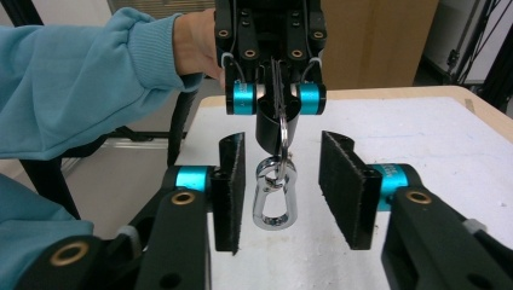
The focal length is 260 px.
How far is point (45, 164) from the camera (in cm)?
44.1
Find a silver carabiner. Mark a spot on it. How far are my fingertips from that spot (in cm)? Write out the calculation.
Where the fingertips would meet: pixel (276, 164), depth: about 11.2 cm
Silver carabiner: pixel (267, 185), depth: about 12.2 cm
Forward = object depth - fingertip depth = 12.2 - 11.2 = 1.0 cm
Right of the fingertips: about -0.3 cm
Down from the fingertips: about 1.0 cm
Straight-line distance = sqrt(forward^2 + right^2 + down^2) = sqrt(1.0^2 + (-0.3)^2 + 1.0^2) = 1.4 cm
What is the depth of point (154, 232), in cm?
6.1
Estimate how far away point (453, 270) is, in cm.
5.0
